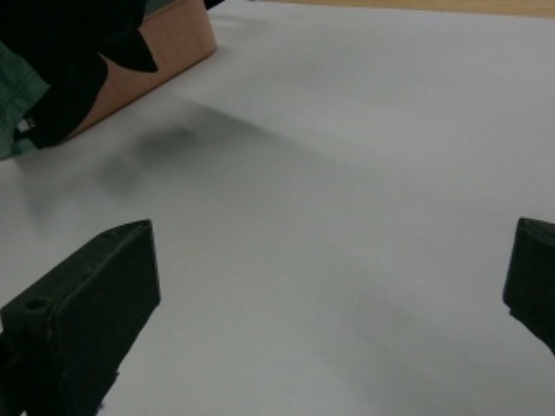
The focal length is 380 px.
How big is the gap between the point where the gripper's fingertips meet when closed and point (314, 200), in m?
0.135

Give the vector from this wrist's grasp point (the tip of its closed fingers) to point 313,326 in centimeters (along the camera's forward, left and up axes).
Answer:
(7.2, -0.3, -5.0)

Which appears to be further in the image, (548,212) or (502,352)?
(548,212)

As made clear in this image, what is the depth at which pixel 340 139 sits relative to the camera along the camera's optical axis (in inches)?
11.18

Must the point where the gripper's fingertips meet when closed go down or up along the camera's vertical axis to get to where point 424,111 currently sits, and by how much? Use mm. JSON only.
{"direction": "up", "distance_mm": 81}

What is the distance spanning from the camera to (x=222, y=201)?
10.69 inches

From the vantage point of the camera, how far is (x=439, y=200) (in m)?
0.216

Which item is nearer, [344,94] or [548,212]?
[548,212]

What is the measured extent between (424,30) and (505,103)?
0.153 meters

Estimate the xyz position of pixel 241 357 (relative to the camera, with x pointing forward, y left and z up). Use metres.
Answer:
(0.184, 0.017, -0.073)

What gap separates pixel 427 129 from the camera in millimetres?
264

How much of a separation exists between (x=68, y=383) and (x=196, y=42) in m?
0.460

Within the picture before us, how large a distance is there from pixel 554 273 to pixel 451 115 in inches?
8.75

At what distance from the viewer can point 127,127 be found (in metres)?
0.401

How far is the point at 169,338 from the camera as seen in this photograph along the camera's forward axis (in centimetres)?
20.4

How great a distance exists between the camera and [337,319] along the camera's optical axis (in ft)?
0.602

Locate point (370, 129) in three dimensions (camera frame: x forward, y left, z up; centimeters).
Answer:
(28.3, -7.1, 6.0)

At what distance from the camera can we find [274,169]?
0.282m

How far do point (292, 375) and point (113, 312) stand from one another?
4.62 inches

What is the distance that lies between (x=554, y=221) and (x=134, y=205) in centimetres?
27.7

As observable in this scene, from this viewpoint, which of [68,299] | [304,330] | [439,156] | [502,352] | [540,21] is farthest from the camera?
[540,21]

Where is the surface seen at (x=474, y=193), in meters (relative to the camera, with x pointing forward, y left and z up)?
(0.212, -0.114, 0.009)

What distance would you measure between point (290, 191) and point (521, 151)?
14.7 centimetres

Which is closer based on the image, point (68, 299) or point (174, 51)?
point (68, 299)

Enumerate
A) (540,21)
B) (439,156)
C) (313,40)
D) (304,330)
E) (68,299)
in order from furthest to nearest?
(313,40), (540,21), (439,156), (304,330), (68,299)

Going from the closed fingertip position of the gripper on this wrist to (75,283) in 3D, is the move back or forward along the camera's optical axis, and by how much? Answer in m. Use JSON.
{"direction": "back", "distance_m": 0.045}

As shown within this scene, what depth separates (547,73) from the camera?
0.884ft
